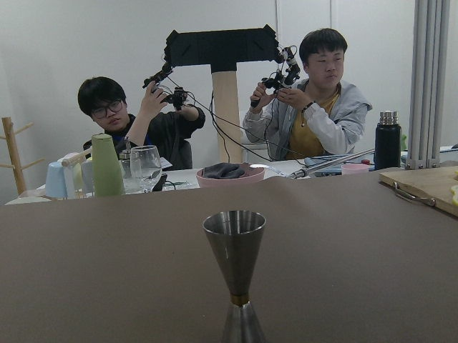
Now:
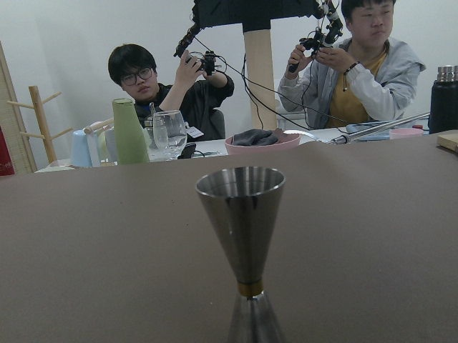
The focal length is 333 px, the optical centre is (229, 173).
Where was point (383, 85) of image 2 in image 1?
[336, 122]
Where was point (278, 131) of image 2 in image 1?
[245, 165]
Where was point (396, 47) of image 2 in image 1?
[346, 89]
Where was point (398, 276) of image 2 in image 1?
[346, 290]
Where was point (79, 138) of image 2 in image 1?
[55, 170]
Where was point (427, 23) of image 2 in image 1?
[373, 66]
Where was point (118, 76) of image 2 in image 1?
[89, 109]
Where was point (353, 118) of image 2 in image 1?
[311, 151]
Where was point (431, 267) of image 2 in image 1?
[370, 282]
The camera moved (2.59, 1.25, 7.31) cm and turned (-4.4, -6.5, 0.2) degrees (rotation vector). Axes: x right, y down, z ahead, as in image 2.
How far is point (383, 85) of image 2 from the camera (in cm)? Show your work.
Same point in image 1: (336, 122)
Lens distortion: small
Corrected for the turn = (336, 122) rotated by (4.4, 6.5, -0.2) degrees = (381, 92)
Disparity in y = 92 - 85 = 7 px, too small to triangulate
Estimated depth ≈ 138.8 cm
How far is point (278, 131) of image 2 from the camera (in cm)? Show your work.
Same point in image 1: (245, 165)
Lens distortion: small
Corrected for the turn = (245, 165) rotated by (4.4, 6.5, -0.2) degrees = (283, 139)
Disparity in y = 139 - 131 = 8 px, too small to triangulate
Estimated depth ≈ 90.2 cm
